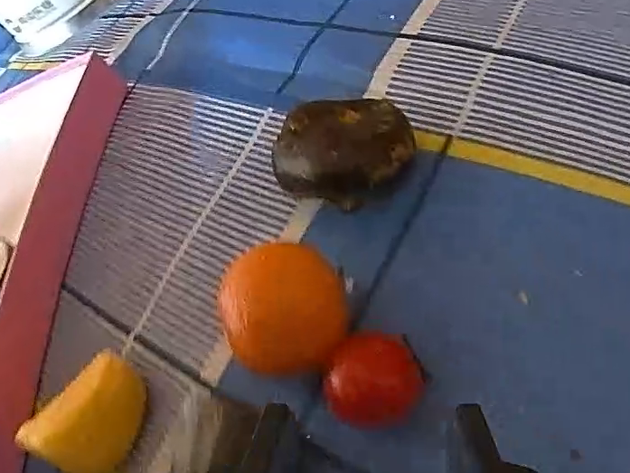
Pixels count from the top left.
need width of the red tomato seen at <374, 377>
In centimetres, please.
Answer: 2.8 centimetres wide.
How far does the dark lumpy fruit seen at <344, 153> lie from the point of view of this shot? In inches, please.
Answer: Somewhere near 6.6 inches.
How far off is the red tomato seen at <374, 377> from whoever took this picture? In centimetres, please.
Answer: 14.4 centimetres or so.
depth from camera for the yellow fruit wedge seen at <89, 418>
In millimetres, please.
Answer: About 161 millimetres.
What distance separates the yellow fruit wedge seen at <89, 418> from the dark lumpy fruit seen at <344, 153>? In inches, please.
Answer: Straight line: 4.7 inches.
